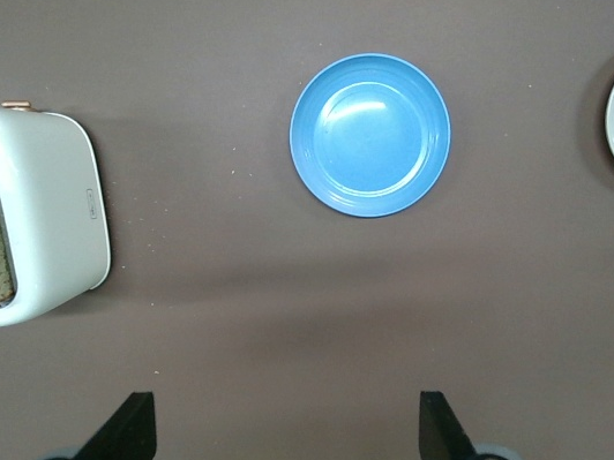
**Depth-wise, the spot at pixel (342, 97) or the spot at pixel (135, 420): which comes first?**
The spot at pixel (135, 420) is closer.

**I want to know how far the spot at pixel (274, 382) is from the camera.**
The spot at pixel (274, 382) sits about 63.2 centimeters away.

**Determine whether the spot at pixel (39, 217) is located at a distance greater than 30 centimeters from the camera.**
yes

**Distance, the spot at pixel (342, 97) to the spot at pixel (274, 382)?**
About 39.9 centimeters.

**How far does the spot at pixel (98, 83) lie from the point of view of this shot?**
The spot at pixel (98, 83) sits about 57.0 centimeters away.

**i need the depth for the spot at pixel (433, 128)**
It's 55.4 centimeters away.

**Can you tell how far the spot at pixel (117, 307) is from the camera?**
I'd estimate 62.0 centimeters.

